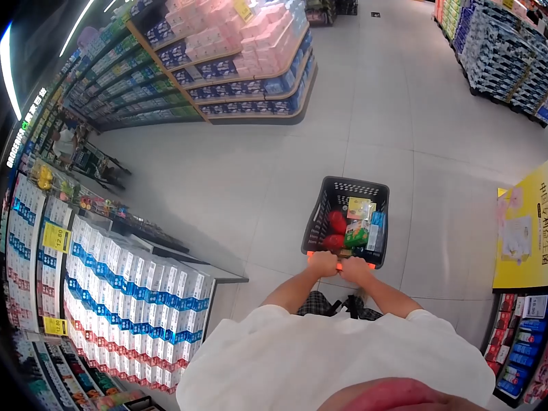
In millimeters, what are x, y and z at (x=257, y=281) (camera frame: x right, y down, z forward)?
(-131, 585, 1569)

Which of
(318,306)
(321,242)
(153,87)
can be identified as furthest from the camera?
(153,87)

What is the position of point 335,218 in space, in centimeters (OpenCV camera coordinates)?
(35.9, 7.6, 120.1)

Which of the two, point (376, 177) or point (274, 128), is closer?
point (376, 177)

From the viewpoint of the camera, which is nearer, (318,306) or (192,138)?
(318,306)

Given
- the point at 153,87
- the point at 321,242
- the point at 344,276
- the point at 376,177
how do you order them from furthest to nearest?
the point at 153,87
the point at 376,177
the point at 321,242
the point at 344,276

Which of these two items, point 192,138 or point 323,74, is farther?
point 192,138

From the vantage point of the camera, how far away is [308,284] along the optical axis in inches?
21.08

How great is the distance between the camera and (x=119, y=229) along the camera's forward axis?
3.851ft

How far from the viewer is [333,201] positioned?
134.7cm

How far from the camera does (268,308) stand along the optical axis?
1.250ft

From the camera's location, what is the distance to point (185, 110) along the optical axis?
2.232 metres

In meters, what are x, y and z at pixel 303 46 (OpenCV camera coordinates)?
(0.243, -1.428, 1.498)

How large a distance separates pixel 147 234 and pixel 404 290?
1893 mm

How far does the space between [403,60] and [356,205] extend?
5.838ft

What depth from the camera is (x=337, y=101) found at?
1.844m

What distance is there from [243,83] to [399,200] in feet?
5.073

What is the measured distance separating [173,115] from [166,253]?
2050 millimetres

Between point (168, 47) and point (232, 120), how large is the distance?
1074 mm

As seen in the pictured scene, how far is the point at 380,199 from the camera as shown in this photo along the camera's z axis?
1.122 metres

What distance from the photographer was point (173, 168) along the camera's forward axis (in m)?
2.180

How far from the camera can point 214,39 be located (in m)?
1.090

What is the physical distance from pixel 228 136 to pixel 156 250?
1.377m
